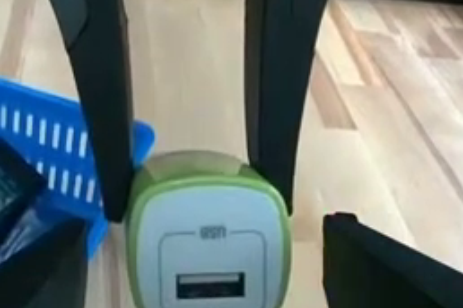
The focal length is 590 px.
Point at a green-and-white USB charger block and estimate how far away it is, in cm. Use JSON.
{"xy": [207, 224], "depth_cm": 10.2}
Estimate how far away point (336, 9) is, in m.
0.514
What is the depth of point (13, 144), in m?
0.290
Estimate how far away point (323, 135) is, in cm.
37.5
